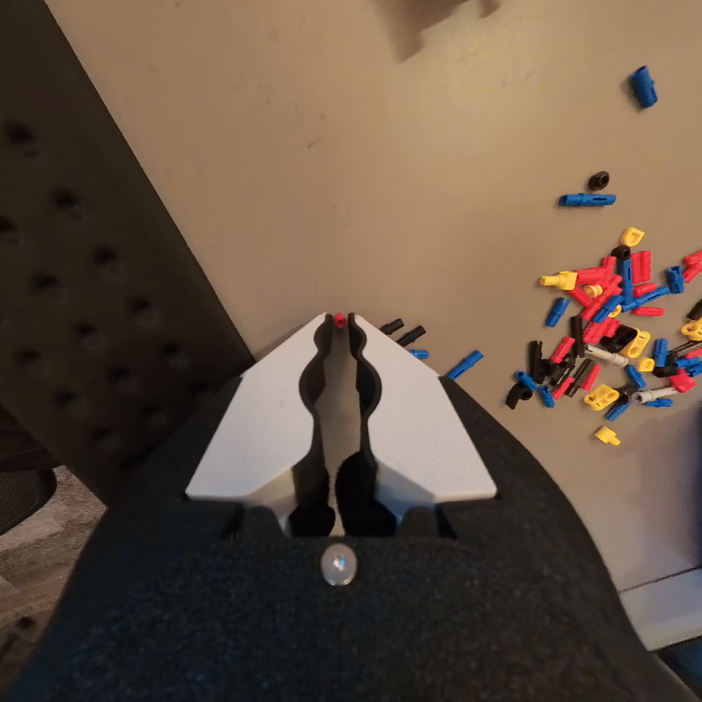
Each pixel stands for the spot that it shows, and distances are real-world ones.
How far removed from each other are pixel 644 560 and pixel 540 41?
355mm

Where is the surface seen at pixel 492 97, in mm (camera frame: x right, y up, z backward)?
(59, 106, -130)

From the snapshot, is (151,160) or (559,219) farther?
(559,219)

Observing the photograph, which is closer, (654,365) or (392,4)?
(392,4)

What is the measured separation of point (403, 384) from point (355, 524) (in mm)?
141

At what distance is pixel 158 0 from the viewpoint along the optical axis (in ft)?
0.358

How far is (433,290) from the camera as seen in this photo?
158mm

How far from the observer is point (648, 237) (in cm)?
15.8

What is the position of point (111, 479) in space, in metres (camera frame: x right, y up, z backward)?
(-0.116, -0.062, -0.148)

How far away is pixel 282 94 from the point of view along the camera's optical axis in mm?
123

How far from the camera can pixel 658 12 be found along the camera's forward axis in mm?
125

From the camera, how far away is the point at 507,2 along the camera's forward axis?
4.71 inches

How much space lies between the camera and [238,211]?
0.448 feet

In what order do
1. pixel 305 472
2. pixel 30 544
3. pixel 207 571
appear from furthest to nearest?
1. pixel 30 544
2. pixel 305 472
3. pixel 207 571

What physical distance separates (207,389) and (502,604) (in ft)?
0.449

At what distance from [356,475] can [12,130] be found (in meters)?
0.210

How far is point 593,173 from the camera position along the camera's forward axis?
0.476 ft

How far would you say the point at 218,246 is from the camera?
141 mm

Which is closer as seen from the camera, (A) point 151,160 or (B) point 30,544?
(A) point 151,160

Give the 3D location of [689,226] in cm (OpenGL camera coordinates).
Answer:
(16.8, 6.2, -15.8)

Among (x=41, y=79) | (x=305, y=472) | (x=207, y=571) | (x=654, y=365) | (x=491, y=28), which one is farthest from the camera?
(x=654, y=365)

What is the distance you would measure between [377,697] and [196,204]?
16.0 cm

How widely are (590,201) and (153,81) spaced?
19.1cm
